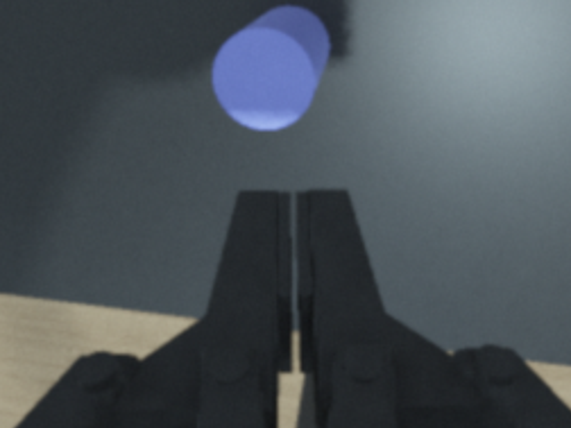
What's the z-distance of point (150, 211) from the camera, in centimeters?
30.0 cm.
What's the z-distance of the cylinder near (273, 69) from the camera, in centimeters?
18.3 cm.
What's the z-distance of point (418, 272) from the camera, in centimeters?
29.1 cm.
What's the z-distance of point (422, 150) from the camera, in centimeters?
25.6 cm.
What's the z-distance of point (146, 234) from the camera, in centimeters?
30.9 cm.
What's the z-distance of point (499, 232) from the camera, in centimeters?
27.1 cm.
